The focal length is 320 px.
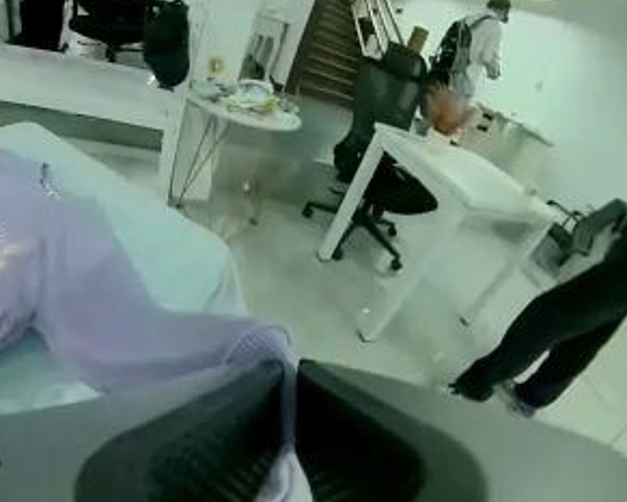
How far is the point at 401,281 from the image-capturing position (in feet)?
3.95

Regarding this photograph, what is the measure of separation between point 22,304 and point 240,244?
4.146 feet

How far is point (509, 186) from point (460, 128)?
38.0cm

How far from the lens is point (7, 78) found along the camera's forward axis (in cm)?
75.6

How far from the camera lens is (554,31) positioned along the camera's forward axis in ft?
9.22

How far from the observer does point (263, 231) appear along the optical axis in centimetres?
171.6

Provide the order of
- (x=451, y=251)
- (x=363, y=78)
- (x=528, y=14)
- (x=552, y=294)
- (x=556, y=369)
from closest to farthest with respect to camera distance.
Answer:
(x=552, y=294) < (x=556, y=369) < (x=363, y=78) < (x=451, y=251) < (x=528, y=14)

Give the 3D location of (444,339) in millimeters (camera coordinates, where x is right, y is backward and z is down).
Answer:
(655, -1581, 449)

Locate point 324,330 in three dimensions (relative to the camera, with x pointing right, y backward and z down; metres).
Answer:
(0.046, -1.344, 0.330)

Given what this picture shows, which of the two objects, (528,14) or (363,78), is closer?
(363,78)

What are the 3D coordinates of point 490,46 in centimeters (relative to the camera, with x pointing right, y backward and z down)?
(150.6, -221.6, -164.5)

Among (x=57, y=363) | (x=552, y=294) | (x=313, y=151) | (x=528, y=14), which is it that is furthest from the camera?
(x=528, y=14)

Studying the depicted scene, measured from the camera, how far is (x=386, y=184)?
64.30 inches

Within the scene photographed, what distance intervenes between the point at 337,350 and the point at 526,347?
70.4 centimetres

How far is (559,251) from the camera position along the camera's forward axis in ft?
9.06

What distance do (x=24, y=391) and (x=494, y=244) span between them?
125.26 inches

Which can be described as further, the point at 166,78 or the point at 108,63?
the point at 108,63

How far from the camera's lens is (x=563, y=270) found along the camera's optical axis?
2721 mm

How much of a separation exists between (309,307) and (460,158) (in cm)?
93.5

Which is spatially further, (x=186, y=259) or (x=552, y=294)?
(x=552, y=294)

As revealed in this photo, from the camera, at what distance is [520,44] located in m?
3.21

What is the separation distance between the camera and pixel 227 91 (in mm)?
1107

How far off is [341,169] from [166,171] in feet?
3.01
